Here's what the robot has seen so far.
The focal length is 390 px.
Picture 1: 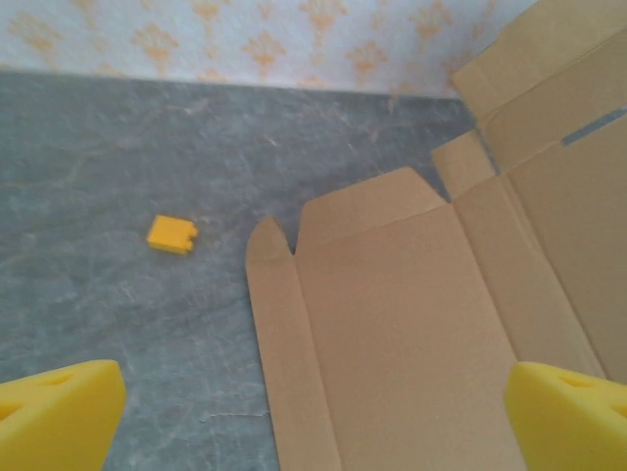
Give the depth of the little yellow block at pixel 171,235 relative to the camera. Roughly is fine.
Around 39 cm
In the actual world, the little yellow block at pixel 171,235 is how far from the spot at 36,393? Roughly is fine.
Around 34 cm
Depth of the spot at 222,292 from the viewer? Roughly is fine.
Around 39 cm
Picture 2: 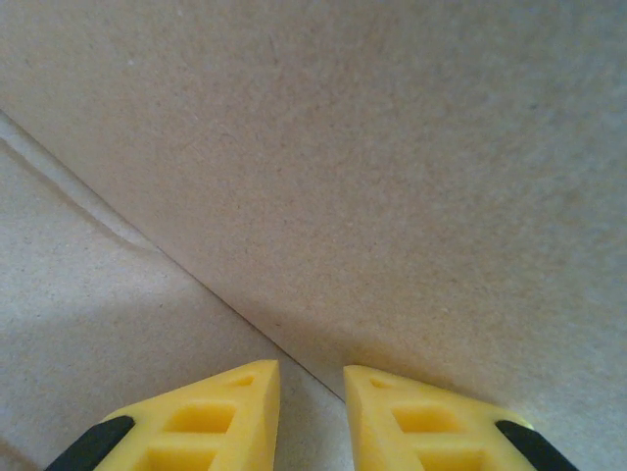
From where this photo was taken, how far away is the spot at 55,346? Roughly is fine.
Around 8 cm
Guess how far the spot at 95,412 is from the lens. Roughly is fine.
Around 8 cm
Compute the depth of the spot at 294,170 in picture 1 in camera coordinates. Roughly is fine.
Around 47 cm
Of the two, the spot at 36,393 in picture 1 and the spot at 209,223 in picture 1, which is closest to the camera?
The spot at 36,393 in picture 1
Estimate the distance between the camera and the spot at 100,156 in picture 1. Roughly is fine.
Around 45 cm
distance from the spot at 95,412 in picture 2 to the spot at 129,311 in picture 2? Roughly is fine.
Around 2 cm
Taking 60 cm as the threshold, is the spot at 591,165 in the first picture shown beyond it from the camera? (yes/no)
No
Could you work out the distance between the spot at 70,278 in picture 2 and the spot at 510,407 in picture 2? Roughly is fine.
Around 10 cm
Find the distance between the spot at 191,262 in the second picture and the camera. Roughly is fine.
Around 9 cm
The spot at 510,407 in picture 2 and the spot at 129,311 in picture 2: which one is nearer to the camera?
The spot at 510,407 in picture 2
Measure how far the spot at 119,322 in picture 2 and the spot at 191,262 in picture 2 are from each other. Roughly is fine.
Around 2 cm
